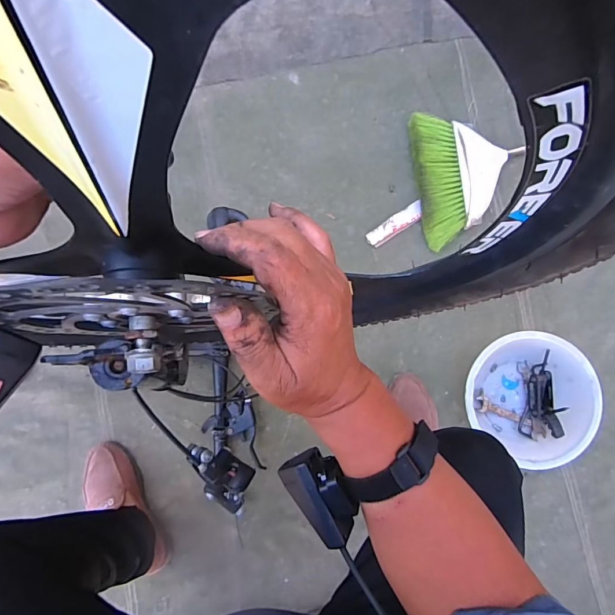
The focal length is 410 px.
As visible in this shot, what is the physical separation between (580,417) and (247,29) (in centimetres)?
107.8

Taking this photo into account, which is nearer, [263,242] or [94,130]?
[94,130]

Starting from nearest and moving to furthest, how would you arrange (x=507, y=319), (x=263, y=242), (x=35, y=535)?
(x=263, y=242)
(x=35, y=535)
(x=507, y=319)

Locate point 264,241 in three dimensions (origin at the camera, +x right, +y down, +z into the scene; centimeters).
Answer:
(-2.1, -3.3, 22.5)

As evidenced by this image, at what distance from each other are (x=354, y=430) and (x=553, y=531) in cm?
70.9

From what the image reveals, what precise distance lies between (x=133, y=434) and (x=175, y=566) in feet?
0.875

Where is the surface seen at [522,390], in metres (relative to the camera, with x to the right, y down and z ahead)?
(0.434, 0.169, 0.780)

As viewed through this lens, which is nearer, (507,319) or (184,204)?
(507,319)

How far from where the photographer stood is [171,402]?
838 mm

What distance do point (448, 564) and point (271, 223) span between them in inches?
9.75

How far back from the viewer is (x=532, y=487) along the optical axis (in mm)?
738

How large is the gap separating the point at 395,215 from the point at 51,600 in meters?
0.825

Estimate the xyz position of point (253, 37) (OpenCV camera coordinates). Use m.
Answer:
(-0.111, -0.592, 0.991)

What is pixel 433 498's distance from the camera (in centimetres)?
26.6

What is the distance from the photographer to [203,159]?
0.938m

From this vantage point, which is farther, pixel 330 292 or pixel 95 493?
pixel 95 493

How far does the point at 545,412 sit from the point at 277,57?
941 millimetres

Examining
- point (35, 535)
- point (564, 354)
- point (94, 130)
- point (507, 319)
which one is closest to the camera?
point (94, 130)

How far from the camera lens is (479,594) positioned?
0.804 feet

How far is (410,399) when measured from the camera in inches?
29.90

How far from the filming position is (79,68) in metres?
0.108

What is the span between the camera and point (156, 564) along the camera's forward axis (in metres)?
0.741

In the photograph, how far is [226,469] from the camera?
1.316ft
